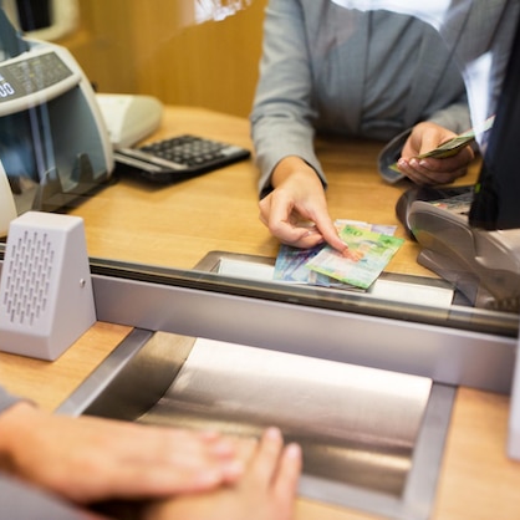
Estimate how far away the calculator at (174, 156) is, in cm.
114.6
